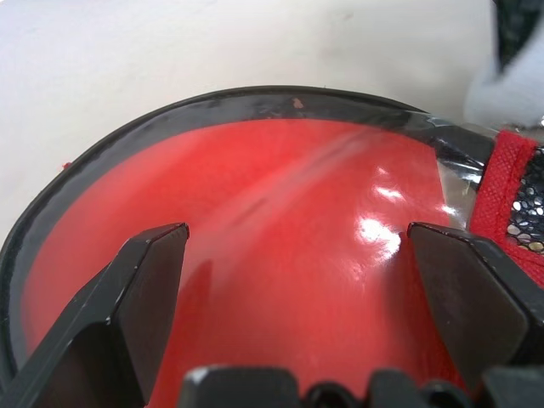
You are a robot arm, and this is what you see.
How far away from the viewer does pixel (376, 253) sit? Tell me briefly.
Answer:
Somewhere near 10.7 cm.
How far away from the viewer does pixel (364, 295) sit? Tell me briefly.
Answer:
Somewhere near 10.0 cm.
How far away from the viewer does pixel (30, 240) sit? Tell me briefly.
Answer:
Somewhere near 11.9 cm.
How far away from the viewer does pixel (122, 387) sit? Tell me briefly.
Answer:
Somewhere near 6.4 cm.
